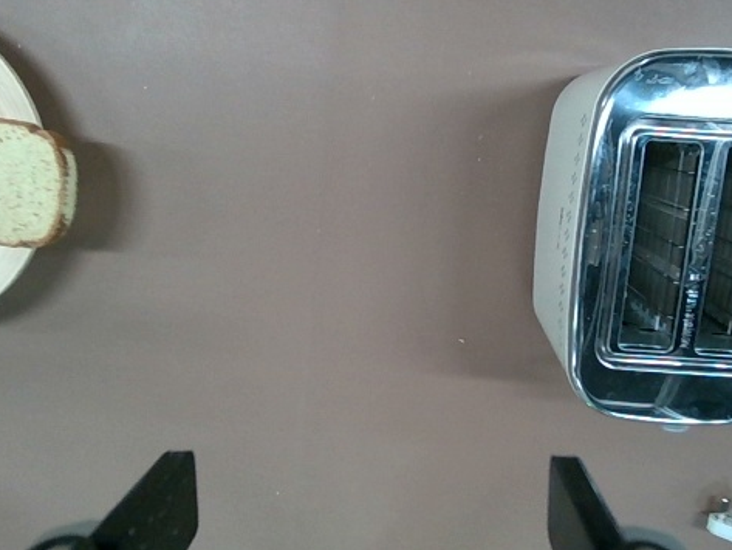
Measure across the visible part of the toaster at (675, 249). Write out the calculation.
True span ≈ 24.4 cm
Edge pixels: (653, 420), (701, 50)
Span in the image = √((701 - 653)² + (420 - 50)²) = 373 px
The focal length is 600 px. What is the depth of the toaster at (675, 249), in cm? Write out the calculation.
Depth = focal length · true span / span in the image = 600 · 24.4 / 373 = 39.2 cm
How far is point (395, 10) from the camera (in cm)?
53.1
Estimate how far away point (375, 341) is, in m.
0.59
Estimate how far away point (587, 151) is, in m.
0.38
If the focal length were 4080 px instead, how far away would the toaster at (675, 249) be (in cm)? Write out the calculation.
Depth = focal length · true span / span in the image = 4080 · 24.4 / 373 = 266.9 cm
